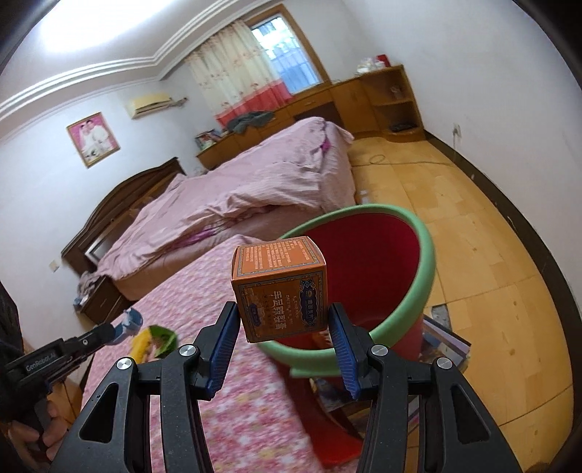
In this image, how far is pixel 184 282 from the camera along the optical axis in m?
0.471

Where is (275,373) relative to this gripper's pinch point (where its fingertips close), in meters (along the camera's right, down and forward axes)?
(-0.012, 0.096, 0.084)

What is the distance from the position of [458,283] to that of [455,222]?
397 millimetres

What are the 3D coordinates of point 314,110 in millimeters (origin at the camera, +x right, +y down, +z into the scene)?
(370, -1833, 2554)

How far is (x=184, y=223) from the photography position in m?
1.068

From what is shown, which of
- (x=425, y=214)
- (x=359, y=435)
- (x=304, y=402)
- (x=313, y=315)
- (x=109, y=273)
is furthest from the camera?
(x=109, y=273)

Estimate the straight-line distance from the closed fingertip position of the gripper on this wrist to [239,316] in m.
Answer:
0.031

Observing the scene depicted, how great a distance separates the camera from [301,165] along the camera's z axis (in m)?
0.869

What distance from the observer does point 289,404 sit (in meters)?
0.182

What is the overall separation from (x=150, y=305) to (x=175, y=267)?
65.7 cm

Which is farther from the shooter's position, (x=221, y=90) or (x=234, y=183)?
(x=221, y=90)

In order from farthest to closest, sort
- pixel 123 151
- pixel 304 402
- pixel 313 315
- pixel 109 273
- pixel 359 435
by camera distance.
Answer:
pixel 123 151 → pixel 109 273 → pixel 359 435 → pixel 304 402 → pixel 313 315

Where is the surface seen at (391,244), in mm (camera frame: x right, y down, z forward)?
(157, -7, 311)

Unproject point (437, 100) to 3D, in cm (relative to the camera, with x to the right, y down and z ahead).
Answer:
(110.5, -108.6, 109.0)

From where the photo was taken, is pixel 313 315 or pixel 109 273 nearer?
pixel 313 315

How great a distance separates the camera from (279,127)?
2779mm

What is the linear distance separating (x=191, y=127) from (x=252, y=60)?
1588 mm

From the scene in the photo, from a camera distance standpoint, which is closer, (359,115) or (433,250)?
(433,250)

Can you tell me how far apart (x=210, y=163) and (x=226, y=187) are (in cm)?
249.6

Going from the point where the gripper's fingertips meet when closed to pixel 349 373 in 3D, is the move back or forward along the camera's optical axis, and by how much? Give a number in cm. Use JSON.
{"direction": "back", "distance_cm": 5.7}

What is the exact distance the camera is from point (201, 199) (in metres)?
1.427

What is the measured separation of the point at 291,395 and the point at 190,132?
4.036 meters

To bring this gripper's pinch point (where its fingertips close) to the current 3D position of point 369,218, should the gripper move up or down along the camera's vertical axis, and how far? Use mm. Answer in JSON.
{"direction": "up", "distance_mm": 83}

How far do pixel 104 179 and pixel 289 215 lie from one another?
7.915 feet

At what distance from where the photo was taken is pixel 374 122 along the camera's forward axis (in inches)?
89.71

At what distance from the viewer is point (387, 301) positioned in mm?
383

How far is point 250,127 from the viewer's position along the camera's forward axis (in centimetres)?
285.6
